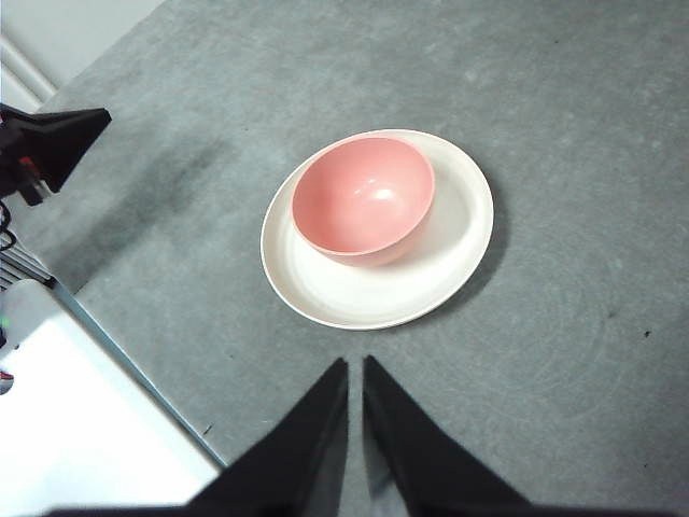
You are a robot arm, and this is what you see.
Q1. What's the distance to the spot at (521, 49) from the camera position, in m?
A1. 0.501 m

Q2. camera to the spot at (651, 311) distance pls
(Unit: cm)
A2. 33.9 cm

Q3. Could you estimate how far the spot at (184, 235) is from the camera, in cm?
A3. 49.6 cm

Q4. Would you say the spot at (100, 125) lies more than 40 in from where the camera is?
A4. no

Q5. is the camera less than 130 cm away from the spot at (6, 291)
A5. yes

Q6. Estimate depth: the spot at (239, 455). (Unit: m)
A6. 0.367 m

